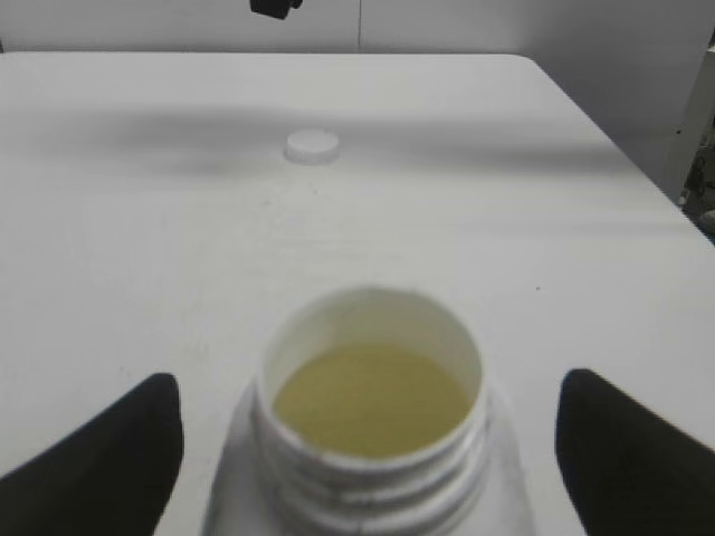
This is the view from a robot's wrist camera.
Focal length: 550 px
- Can you tell me which is farther away, the spot at x=130, y=296 or the spot at x=634, y=88?
= spot at x=634, y=88
- Identify the one closer to the camera: the spot at x=334, y=55 or the spot at x=122, y=288.
= spot at x=122, y=288
- What depth would a depth sensor at the camera report for the spot at x=368, y=257? Use cm. Leave out the unit.
= 29.2
- Can you tell how far the spot at x=523, y=495 is from the camera? Use cm. Leave out the unit.
= 18.8
